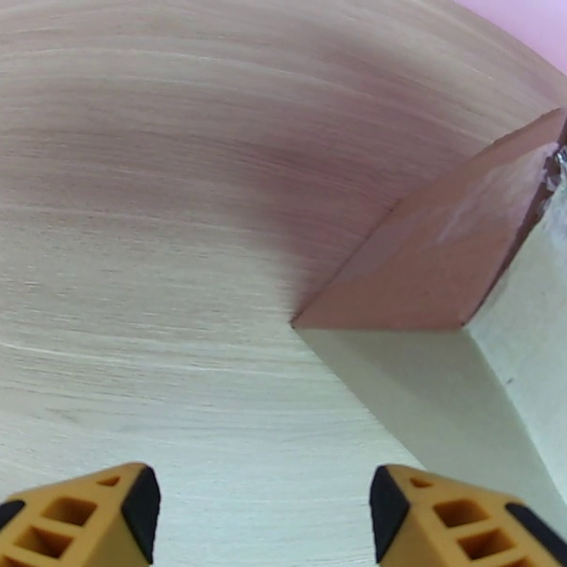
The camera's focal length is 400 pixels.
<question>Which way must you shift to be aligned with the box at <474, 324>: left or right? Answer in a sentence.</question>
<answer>For alignment with the box at <474, 324>, the direction of travel is right.</answer>
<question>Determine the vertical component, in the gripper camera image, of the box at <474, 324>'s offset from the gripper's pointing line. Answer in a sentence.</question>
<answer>The TCP, moving up or down in the tool frame to center on the box at <474, 324>, needs to go 0.036m up.</answer>
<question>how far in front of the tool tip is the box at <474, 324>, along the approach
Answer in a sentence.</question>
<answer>The box at <474, 324> lies ahead of the gripper tips, along the gripper axis, by 0.017m.</answer>
